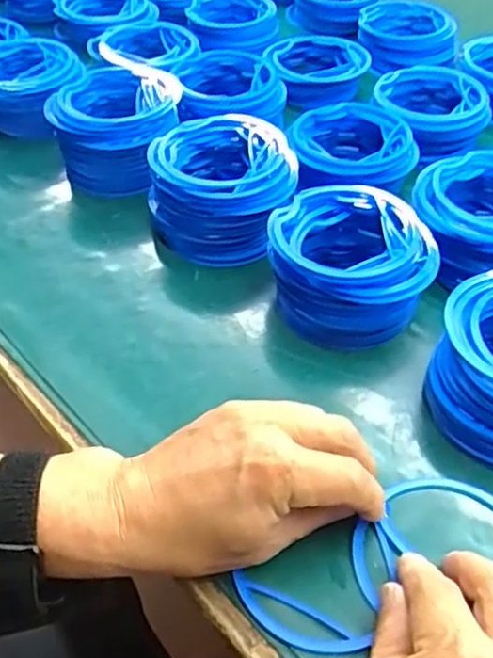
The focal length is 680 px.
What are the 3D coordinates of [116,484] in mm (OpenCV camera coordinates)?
(-62, 74, 317)

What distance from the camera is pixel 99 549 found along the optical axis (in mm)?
300

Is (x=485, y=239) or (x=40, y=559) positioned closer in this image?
(x=40, y=559)

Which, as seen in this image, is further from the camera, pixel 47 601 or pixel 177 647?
pixel 177 647

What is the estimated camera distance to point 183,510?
30.1 centimetres

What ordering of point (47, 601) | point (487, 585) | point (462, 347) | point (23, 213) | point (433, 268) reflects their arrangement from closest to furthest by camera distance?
point (487, 585) → point (47, 601) → point (462, 347) → point (433, 268) → point (23, 213)

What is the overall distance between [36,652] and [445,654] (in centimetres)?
40.5

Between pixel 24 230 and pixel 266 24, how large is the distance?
37.3 centimetres

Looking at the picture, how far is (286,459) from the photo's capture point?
305 mm

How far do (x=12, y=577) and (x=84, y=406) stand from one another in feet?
0.42

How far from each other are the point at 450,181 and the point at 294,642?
34.2cm

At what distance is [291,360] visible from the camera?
441 millimetres

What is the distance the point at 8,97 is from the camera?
614 mm

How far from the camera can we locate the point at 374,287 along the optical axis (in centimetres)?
42.7

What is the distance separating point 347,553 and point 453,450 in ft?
0.31

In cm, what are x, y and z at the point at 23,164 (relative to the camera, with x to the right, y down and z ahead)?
(-20.1, -14.8, 61.0)

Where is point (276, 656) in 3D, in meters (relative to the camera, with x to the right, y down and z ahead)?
(0.014, 0.154, 0.312)

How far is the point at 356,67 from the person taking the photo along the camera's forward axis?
0.66 meters

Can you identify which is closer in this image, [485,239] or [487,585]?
[487,585]

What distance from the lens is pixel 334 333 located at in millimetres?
440

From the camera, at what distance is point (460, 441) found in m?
0.39

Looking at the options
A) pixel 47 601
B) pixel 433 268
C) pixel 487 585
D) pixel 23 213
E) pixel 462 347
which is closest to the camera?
pixel 487 585

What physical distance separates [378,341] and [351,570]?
159mm
